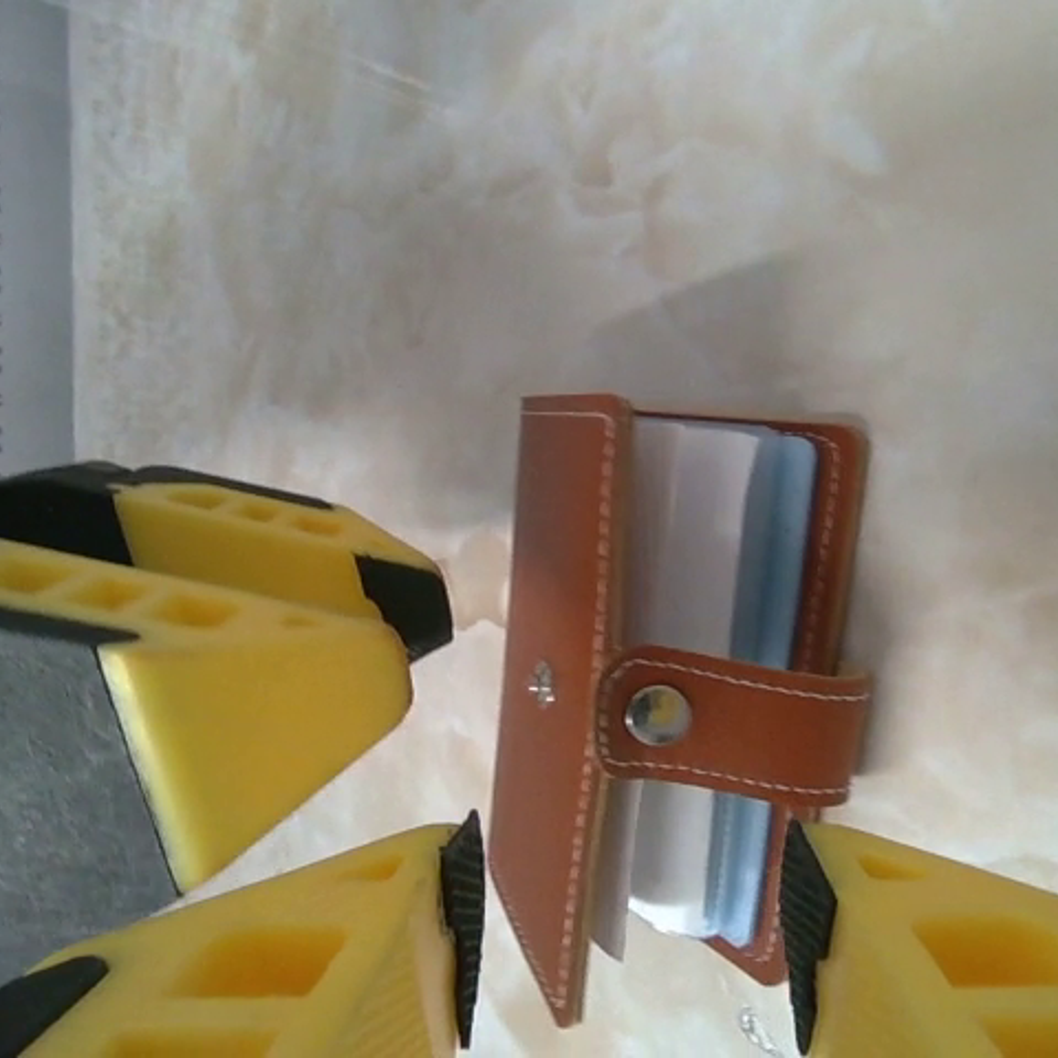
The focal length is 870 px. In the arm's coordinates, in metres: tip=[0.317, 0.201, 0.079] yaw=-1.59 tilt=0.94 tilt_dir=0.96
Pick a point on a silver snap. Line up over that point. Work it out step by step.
Silver snap: pixel (657, 715)
Spot straight below the gripper: (947, 762)
Offset right in the image: about -0.027 m
Offset up in the image: about 0.008 m
Image right, in the arm's axes = (cos(yaw), sin(yaw)) = (cos(-1.59), sin(-1.59)) = (-0.019, -1.000)
Image up, in the arm's axes = (-sin(yaw), cos(yaw)) = (1.000, -0.019)
Move = offset right * image right + offset up * image up = -0.027 * (-0.019, -1.000) + 0.008 * (1.000, -0.019) = (0.009, 0.027) m
New position = tip + move = (0.317, 0.201) + (0.009, 0.027) = (0.326, 0.228) m
Length of the move = sqrt(0.009^2 + 0.027^2) = 0.028 m
Already lined up (within 0.02 m)? 0.028 >= 0.02, so no
